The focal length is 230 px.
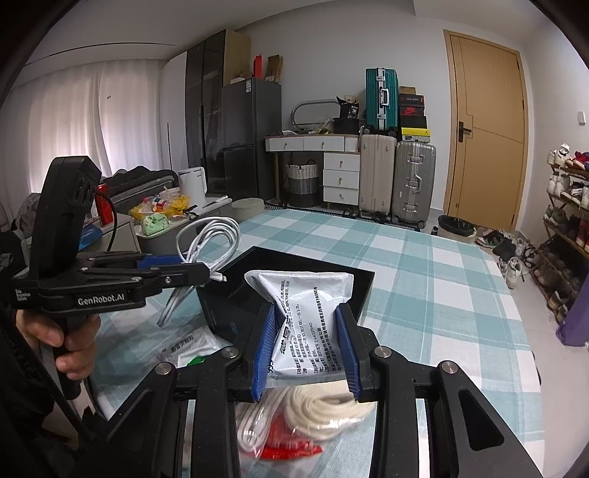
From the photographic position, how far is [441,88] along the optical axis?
151.0cm

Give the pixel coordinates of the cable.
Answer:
(208, 236)

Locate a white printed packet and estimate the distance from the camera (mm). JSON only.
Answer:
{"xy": [309, 305], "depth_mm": 103}

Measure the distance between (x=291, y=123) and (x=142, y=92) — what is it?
2.762 metres

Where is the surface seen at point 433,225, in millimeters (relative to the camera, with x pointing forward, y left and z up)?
(1950, -1255, 285)

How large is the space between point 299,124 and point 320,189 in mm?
905

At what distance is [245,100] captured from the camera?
212.5 centimetres

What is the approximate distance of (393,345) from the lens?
266mm

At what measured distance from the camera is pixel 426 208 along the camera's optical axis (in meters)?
1.840

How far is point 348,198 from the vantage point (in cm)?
219.9

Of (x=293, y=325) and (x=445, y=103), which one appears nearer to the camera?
(x=293, y=325)

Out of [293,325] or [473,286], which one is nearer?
[293,325]

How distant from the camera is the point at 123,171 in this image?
6.384 ft

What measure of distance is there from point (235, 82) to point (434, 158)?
2.425 meters

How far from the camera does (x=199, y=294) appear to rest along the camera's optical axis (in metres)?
0.250

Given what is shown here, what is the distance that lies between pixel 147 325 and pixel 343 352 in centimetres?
33.3

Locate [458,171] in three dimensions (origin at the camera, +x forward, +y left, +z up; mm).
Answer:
(1895, -1651, 885)

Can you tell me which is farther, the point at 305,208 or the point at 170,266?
the point at 305,208

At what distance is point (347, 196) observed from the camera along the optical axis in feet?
7.234

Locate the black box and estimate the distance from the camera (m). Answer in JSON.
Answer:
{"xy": [294, 265], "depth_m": 0.328}
